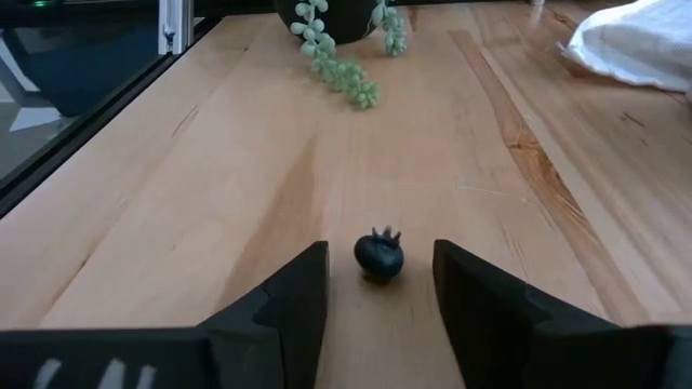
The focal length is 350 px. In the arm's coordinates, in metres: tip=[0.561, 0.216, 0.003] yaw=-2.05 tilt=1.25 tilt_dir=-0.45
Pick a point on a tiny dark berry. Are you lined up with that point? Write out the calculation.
Tiny dark berry: pixel (377, 257)
Where the gripper would land, going straight down: (387, 254)
Gap right in the picture ≈ -0.003 m
Gap up in the picture ≈ -0.004 m
Picture right, in the arm's axes = (cos(yaw), sin(yaw)) = (cos(-2.05), sin(-2.05)) = (-0.461, -0.887)
Picture up, in the arm's axes = (-sin(yaw), cos(yaw)) = (0.887, -0.461)
Move = gap right × picture right + gap up × picture up = -0.003 × (-0.461, -0.887) + (-0.004) × (0.887, -0.461) = (-0.002, 0.005) m
New position = tip + move = (0.561, 0.216) + (-0.002, 0.005) = (0.559, 0.221) m
Length of the move = √((-0.002)² + 0.005²) = 0.005 m
Lined up (within 0.02 m)? 0.005 < 0.02, so yes
